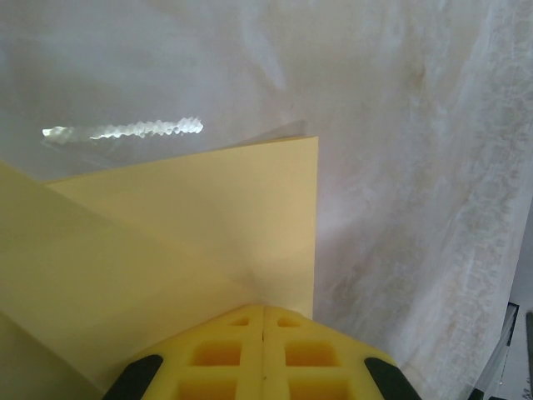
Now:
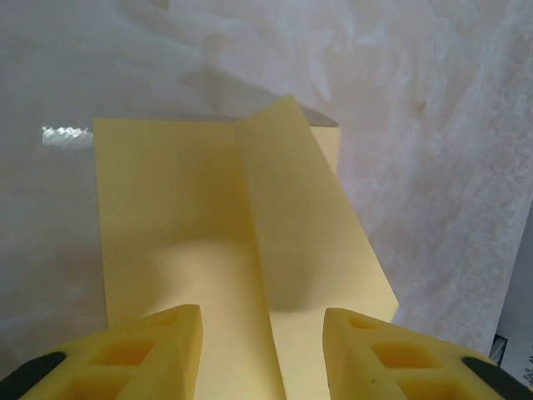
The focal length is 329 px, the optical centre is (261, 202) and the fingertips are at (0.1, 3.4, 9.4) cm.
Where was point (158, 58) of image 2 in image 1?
out of view
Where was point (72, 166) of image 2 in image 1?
out of view
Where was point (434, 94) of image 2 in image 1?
[435, 56]
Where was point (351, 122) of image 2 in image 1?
[324, 112]
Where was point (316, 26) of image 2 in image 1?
out of view
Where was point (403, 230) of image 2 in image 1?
[406, 236]
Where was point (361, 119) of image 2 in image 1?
[339, 107]
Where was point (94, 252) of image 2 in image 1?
out of view
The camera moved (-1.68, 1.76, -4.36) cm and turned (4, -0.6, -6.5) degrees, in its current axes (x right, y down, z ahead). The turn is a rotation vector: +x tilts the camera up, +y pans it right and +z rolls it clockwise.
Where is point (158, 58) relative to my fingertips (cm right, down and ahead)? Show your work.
Match in image 1: out of view, so can't triangulate
Depth by eye ≈ 8.2 cm
Right of the camera = (x - centre x) × depth / focal length = (158 - 261) × 8.2 / 329 = -2.6 cm
Down from the camera = (y - centre y) × depth / focal length = (58 - 202) × 8.2 / 329 = -3.6 cm
Offset = (right, down, depth) - fingertips = (-2.6, -3.6, 8.2) - (0.1, 3.4, 9.4) = (-2.7, -7.0, -1.2) cm
Is that point where the fingertips would close? no
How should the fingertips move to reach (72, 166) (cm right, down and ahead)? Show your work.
Match in image 1: out of view, so can't triangulate
Depth by eye ≈ 7.5 cm
Right of the camera = (x - centre x) × depth / focal length = (72 - 261) × 7.5 / 329 = -4.3 cm
Down from the camera = (y - centre y) × depth / focal length = (166 - 202) × 7.5 / 329 = -0.8 cm
Offset = (right, down, depth) - fingertips = (-4.3, -0.8, 7.5) - (0.1, 3.4, 9.4) = (-4.4, -4.2, -1.9) cm
Is that point where the fingertips would close? no
